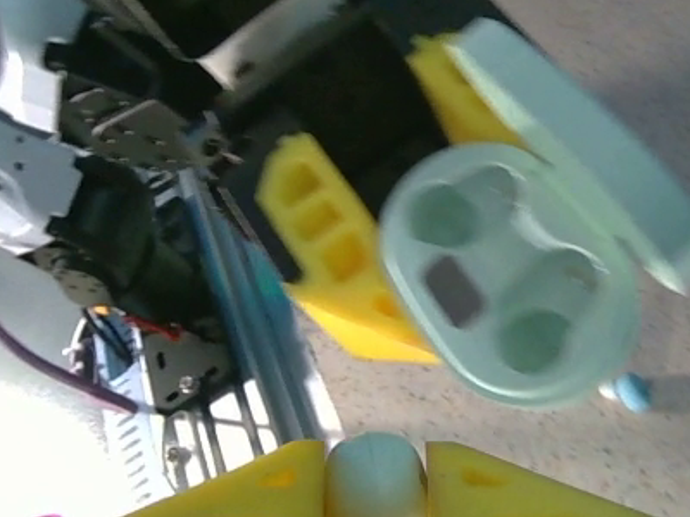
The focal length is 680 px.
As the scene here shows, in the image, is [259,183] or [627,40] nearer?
[259,183]

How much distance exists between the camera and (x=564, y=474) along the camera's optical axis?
1.230 feet

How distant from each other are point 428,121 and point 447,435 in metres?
0.259

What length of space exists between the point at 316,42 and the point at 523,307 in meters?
0.095

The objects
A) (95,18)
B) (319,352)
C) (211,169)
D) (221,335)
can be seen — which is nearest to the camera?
(211,169)

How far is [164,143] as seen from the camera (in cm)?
30.0

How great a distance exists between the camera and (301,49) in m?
0.182

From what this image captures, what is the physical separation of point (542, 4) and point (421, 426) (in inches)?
14.24

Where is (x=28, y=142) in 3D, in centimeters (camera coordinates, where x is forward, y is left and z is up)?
(41.2, 19.2, 7.1)

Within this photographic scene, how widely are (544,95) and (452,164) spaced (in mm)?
42

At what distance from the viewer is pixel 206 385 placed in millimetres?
503

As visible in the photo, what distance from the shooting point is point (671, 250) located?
9.6cm

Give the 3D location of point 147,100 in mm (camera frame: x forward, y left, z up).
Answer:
(276, 81, 65)

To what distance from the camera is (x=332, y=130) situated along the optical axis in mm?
194

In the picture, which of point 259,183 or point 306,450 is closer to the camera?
point 306,450

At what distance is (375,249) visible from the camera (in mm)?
152

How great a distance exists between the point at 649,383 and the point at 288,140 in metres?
0.297

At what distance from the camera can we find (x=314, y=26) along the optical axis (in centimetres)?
18.8

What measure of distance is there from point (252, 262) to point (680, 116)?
0.336 metres

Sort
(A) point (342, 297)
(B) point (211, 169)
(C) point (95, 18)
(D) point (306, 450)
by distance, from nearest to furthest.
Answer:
1. (D) point (306, 450)
2. (A) point (342, 297)
3. (B) point (211, 169)
4. (C) point (95, 18)

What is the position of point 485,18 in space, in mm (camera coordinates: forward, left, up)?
(163, -35, 59)

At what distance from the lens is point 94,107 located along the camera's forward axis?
0.285 meters
